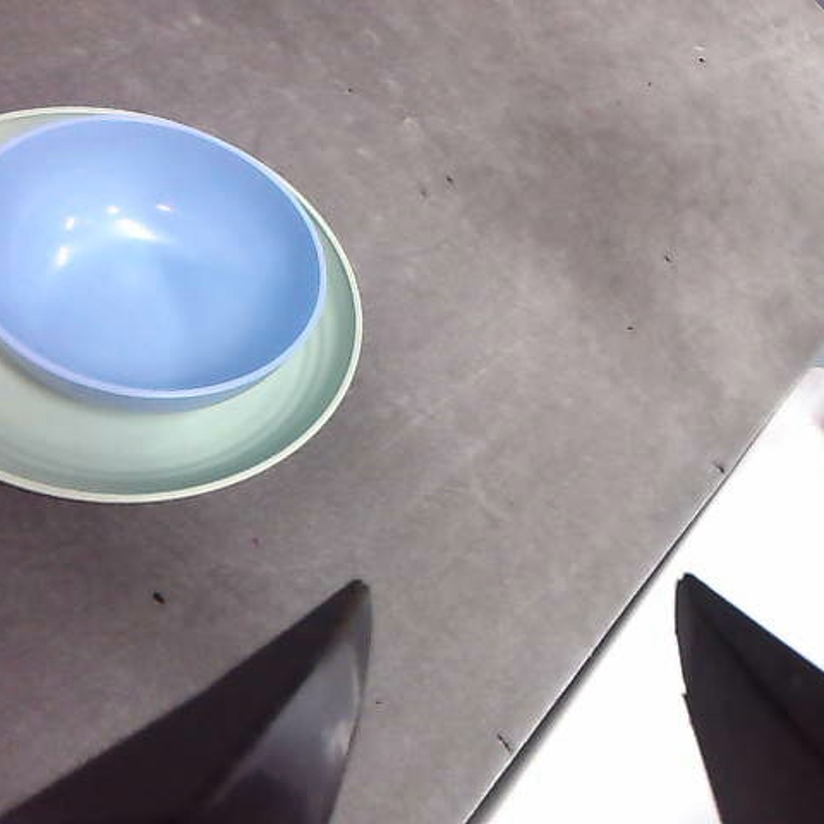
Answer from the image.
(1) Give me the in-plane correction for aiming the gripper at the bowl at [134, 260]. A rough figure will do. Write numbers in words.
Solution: Left: eighteen centimetres, up: one centimetre
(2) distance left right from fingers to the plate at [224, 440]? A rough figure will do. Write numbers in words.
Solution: Left: thirteen centimetres
